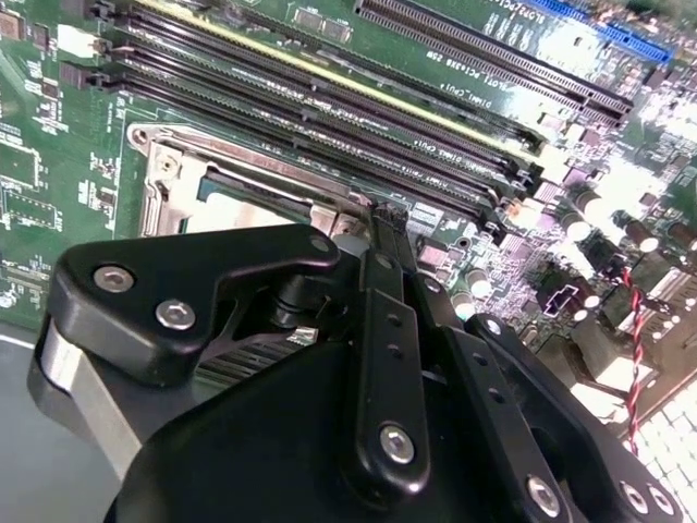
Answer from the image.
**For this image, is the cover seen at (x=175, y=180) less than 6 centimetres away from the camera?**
no

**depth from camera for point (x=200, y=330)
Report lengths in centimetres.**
7 centimetres.

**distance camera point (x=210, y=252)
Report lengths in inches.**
It's 4 inches away.

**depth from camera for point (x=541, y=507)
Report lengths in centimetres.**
Its depth is about 6 centimetres.

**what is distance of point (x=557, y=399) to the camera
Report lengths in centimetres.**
It's about 10 centimetres away.

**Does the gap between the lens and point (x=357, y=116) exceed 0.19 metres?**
no

